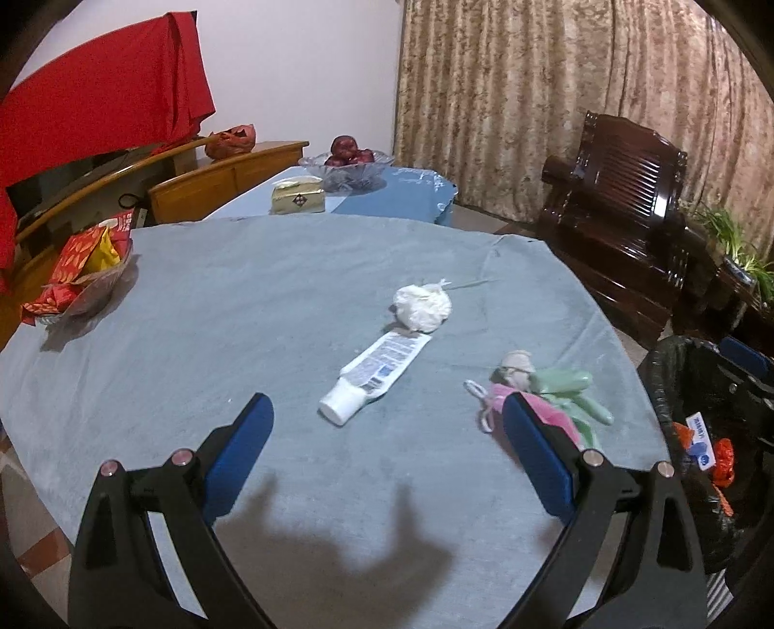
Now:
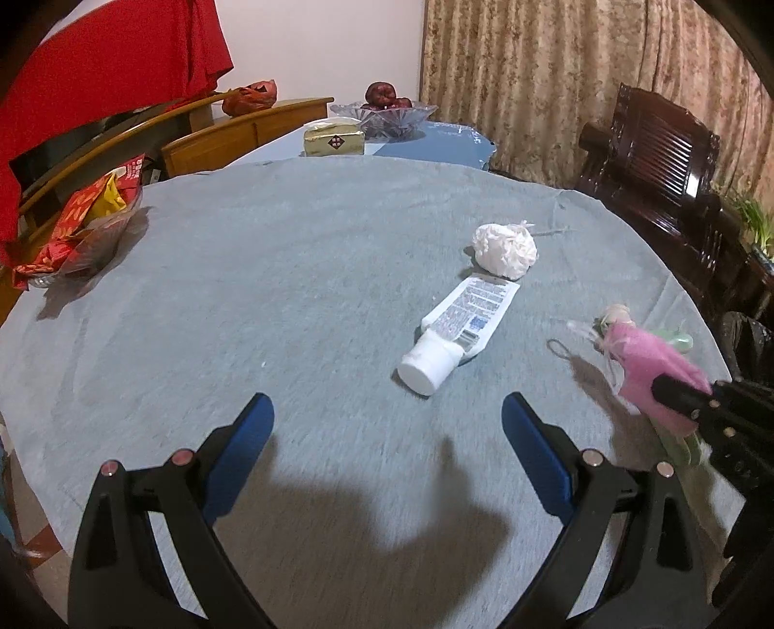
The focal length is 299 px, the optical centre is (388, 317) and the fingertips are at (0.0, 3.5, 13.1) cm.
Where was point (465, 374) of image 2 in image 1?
[372, 410]
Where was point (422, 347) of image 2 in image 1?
[333, 391]
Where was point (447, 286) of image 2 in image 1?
[369, 340]
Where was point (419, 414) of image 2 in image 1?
[334, 438]
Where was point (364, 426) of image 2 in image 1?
[293, 445]
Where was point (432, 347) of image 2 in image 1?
[341, 391]
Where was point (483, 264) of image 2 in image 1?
[403, 320]
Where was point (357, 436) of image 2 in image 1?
[289, 453]
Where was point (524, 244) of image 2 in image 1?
[436, 302]
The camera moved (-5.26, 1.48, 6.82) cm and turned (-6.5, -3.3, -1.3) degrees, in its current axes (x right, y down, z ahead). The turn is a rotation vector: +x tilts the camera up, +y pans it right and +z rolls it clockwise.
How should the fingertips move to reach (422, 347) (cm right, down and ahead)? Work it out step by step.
Same point in image 1: (333, 391)
Lens distortion: small
Without the rotation = (333, 391) rotated by (6.5, 3.3, 1.3) degrees = (350, 354)
Shift in x = 350 - 422 = -72 px
Pixels from centre = 350 - 388 = -38 px
Depth = (focal length · move right - pixels from centre · move ahead) / shift = (299 · (-5.26) - (-38) · 6.82) / (-72) = (-1572.74 - (-259.16)) / (-72) = -1313.58 / (-72) = 18.2 cm
Right of the camera = (x - centre x) · depth / focal length = (422 - 388) · 18.2 / 299 = 2.1 cm
Down from the camera = (y - centre y) · depth / focal length = (347 - 317) · 18.2 / 299 = 1.8 cm
From the fingertips = (right, down, depth) - fingertips = (2.1, 1.8, 18.2) - (0.0, 3.5, 13.1) = (2.1, -1.7, 5.1) cm
Between the fingers? no
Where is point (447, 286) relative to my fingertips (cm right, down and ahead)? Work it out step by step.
Same point in image 1: (369, 340)
Lens distortion: small
Without the rotation = (369, 340) rotated by (6.5, 3.3, 1.3) degrees = (386, 306)
Shift in x = 386 - 447 = -61 px
Pixels from centre = 386 - 388 = -2 px
Depth = (focal length · move right - pixels from centre · move ahead) / shift = (299 · (-5.26) - (-2) · 6.82) / (-61) = (-1572.74 - (-13.64)) / (-61) = -1559.1 / (-61) = 25.6 cm
Right of the camera ≈ 5.2 cm
Down from the camera ≈ -2.8 cm
From the fingertips = (right, down, depth) - fingertips = (5.2, -2.8, 25.6) - (0.0, 3.5, 13.1) = (5.2, -6.3, 12.5) cm
Between the fingers? no
